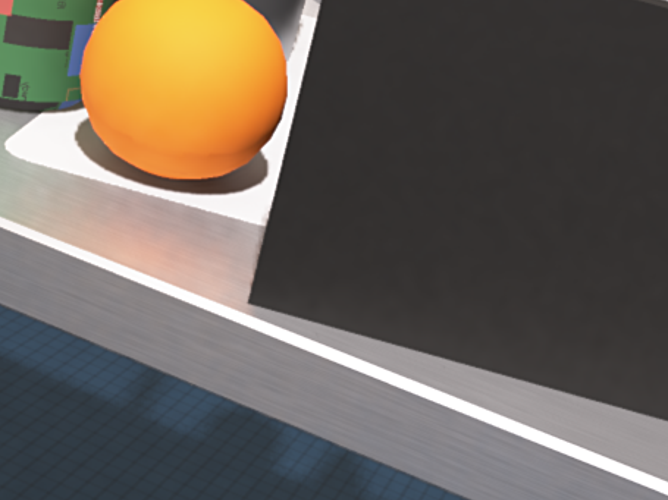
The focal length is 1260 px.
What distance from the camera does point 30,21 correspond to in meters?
0.47

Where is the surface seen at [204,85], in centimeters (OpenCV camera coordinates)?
(-4.4, -5.5, 42.4)

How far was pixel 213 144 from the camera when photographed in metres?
0.43

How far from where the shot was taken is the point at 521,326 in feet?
1.24

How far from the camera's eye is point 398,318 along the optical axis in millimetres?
382

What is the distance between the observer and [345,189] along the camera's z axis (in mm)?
369

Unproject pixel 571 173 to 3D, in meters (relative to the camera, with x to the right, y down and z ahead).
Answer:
(0.068, -0.022, 0.358)

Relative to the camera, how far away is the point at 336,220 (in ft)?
1.22

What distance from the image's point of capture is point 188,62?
1.385 feet

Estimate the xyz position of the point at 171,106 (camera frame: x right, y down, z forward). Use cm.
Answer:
(-5.5, -4.8, 42.4)

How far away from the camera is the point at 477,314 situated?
14.87 inches

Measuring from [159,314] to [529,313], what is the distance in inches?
4.42

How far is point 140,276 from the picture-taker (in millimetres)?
388
